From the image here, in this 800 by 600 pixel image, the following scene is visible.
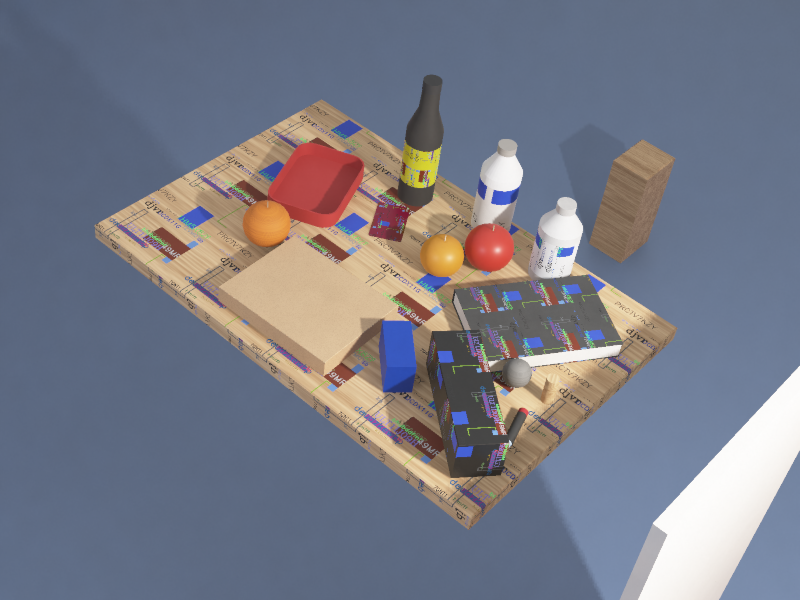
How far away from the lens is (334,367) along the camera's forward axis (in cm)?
181.1

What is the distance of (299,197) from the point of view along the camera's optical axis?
2062 millimetres

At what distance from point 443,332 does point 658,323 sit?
0.377 metres

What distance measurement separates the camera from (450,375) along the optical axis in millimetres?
1731

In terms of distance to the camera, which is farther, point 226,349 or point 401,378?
point 226,349

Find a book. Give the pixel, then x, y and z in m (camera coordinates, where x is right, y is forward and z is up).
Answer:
[539, 321], at (0.209, 1.887, -0.032)

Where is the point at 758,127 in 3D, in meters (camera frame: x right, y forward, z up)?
(1.132, 3.982, 0.545)

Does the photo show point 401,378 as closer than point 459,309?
Yes

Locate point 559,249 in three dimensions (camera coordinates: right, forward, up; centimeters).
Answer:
(24.3, 192.5, 7.7)

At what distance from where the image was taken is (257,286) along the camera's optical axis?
1.869 meters

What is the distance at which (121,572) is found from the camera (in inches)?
102.43

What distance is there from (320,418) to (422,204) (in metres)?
0.993

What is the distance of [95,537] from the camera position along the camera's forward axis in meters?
2.654

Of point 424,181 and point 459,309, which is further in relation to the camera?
point 424,181

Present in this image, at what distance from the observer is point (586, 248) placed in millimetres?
3481

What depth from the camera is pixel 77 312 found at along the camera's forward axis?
3099 mm

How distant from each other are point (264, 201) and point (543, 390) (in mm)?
523

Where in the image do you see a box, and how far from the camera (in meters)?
[307,304], 1.854 meters

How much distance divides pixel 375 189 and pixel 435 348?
0.429 metres
